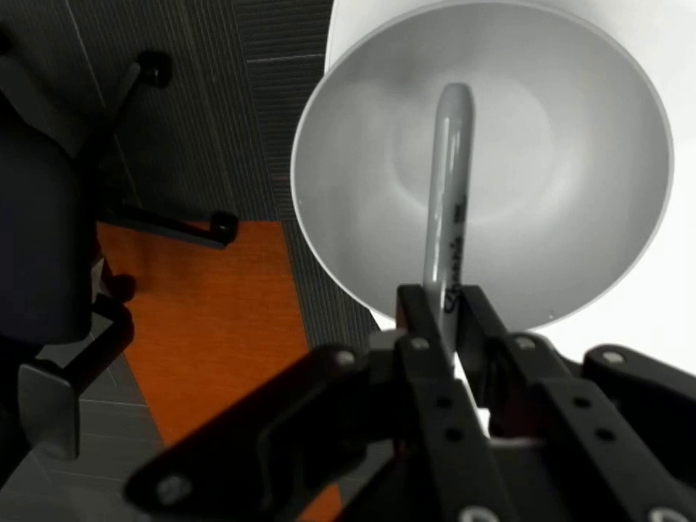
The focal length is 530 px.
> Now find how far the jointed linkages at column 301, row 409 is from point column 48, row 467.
233.3 cm.
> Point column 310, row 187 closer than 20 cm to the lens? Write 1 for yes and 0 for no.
0
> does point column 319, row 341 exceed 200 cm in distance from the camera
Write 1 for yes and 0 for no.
0
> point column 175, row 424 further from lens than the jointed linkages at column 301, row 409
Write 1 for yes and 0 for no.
1
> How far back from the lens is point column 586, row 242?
29.0 cm.
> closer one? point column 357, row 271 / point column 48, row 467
Point column 357, row 271.
